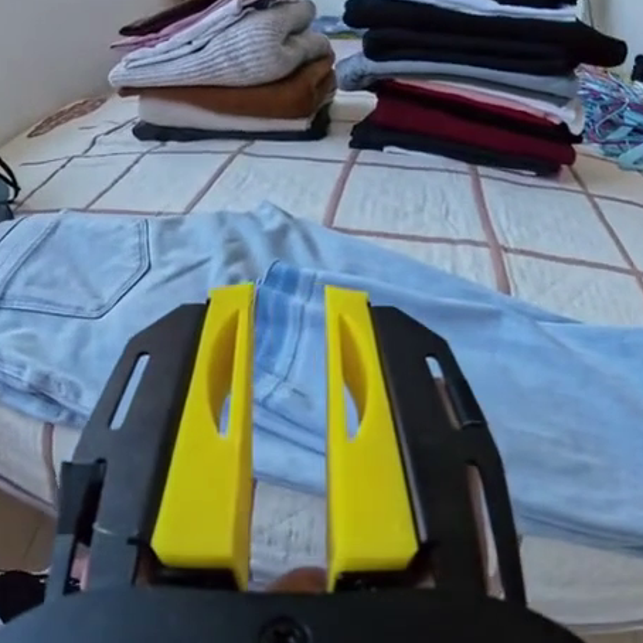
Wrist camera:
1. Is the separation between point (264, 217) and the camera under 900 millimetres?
Yep
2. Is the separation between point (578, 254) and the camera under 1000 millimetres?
Yep
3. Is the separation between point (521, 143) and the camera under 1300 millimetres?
Yep
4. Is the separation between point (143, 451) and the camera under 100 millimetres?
Yep
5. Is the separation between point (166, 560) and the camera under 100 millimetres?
Yep
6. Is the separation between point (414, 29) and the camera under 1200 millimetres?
Yep
